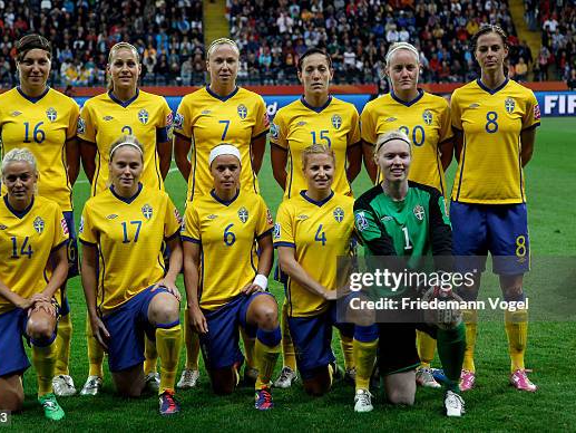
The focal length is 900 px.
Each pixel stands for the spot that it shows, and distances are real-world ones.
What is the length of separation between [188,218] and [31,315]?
1.07 meters

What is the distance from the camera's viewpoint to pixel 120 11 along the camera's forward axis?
1241 inches

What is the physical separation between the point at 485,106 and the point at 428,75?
23.8 meters

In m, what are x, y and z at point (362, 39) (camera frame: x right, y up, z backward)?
(2.58, 6.11, -31.01)

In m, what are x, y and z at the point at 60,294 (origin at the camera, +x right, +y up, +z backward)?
(-1.35, -0.46, -5.32)

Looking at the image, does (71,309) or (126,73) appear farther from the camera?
(71,309)

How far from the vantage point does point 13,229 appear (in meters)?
5.08

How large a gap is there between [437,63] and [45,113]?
25.2 meters

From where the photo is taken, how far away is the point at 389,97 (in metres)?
5.76

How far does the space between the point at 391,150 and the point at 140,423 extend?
2011 millimetres

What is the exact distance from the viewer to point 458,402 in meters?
4.90

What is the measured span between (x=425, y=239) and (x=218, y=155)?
4.20ft

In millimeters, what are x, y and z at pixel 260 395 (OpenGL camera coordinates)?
(-157, -1008, -5045)

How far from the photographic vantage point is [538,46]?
3229cm

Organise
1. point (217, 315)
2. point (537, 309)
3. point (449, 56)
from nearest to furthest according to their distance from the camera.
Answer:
point (217, 315) < point (537, 309) < point (449, 56)

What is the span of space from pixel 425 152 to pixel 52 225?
2.31 metres

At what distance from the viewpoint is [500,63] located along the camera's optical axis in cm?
551

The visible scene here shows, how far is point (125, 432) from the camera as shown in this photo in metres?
4.64

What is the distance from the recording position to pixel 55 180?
5.59 metres

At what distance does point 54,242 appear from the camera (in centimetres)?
517

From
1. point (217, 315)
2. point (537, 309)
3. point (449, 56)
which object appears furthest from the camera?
point (449, 56)

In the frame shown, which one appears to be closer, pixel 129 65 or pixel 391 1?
pixel 129 65

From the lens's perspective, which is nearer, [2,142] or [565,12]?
[2,142]
